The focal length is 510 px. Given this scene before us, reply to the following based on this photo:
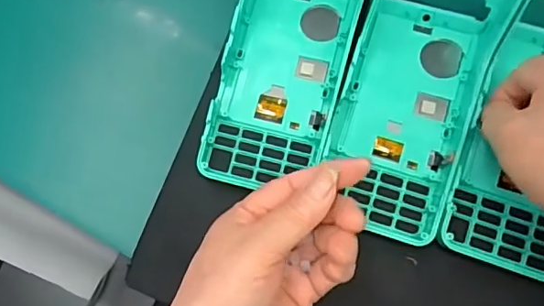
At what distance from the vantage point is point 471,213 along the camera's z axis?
33.2 cm

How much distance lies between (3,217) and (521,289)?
52.0 cm

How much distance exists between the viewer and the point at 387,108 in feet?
1.13

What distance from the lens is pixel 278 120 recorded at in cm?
34.0

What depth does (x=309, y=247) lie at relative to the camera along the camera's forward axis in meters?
0.28

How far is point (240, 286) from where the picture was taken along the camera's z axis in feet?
0.80

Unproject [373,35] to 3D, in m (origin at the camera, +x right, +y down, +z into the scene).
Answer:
(0.063, -0.076, 0.353)

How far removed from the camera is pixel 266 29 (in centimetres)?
35.4

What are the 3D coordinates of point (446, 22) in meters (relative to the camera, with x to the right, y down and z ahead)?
(0.110, -0.085, 0.361)

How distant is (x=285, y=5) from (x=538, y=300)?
0.772 feet

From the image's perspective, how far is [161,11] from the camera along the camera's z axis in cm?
63.3

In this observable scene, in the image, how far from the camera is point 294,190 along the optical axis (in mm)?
280

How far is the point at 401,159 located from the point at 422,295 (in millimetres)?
83

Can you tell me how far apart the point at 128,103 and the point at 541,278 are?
501 mm

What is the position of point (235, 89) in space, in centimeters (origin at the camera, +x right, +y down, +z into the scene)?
(-2.6, -4.2, 34.2)

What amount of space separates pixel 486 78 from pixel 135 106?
449 millimetres

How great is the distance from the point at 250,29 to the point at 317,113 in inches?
2.92

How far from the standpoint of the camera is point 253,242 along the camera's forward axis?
0.831ft
